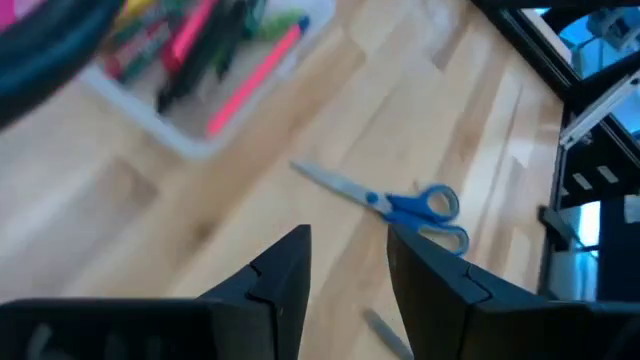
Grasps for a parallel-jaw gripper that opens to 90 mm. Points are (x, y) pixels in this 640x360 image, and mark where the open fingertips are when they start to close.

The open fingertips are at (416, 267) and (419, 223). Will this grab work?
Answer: No

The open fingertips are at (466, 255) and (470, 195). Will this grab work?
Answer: No

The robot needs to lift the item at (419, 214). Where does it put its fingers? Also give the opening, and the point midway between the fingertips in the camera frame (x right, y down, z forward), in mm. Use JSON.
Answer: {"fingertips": [[421, 245], [431, 171]], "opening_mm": 84, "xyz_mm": [105, 23, 325]}

